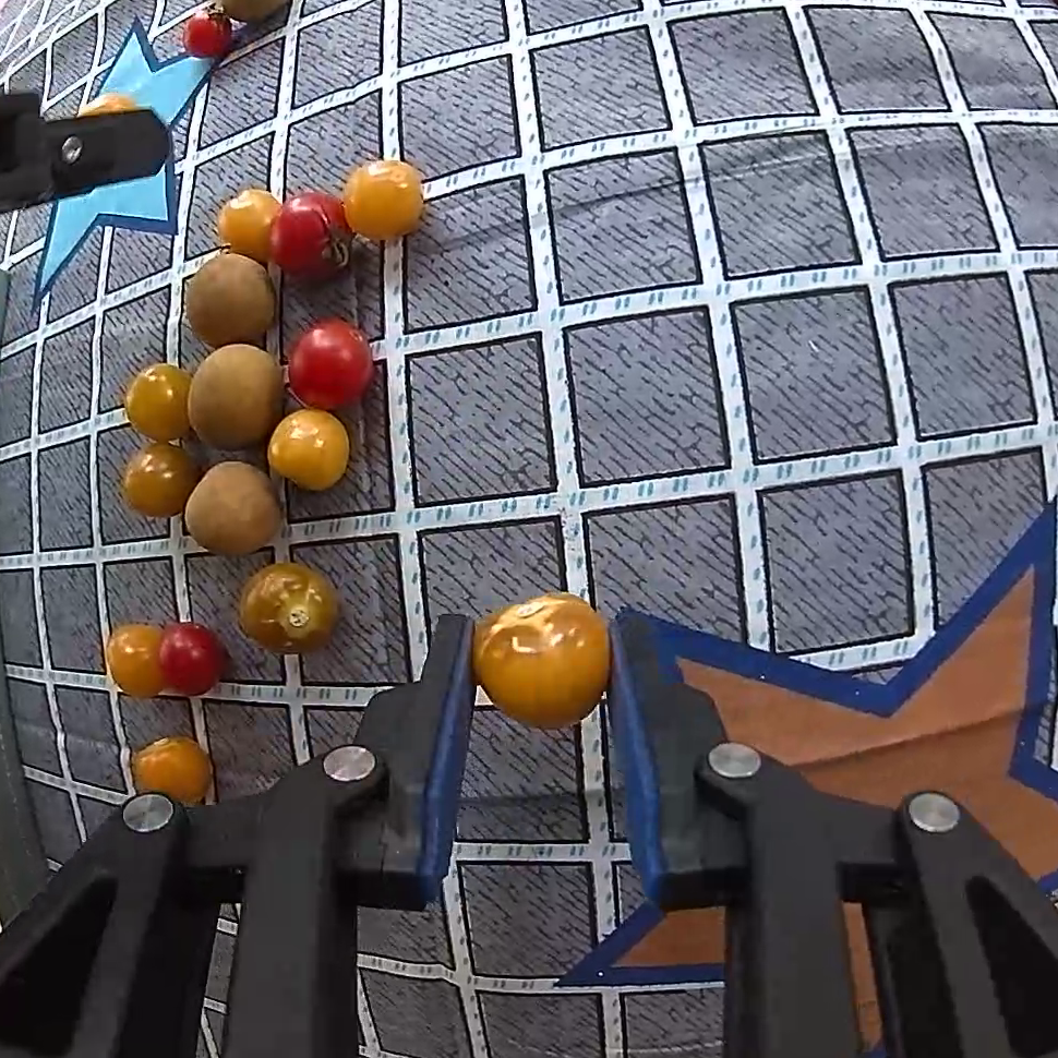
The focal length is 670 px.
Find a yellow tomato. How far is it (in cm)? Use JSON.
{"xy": [538, 650], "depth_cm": 10.8}
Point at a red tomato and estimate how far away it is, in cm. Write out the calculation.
Position in the image: (332, 356)
Opposite edges: (330, 319), (330, 409)
Size in the image = 409 - 319 = 90 px
Actual size ≈ 2.2 cm
Depth = focal length · actual size / size in the image = 670 · 2.2 / 90 = 16.4 cm
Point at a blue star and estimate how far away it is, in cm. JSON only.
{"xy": [144, 203], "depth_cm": 19.7}
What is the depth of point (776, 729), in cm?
13.7
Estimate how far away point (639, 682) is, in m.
0.10
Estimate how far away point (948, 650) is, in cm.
12.9
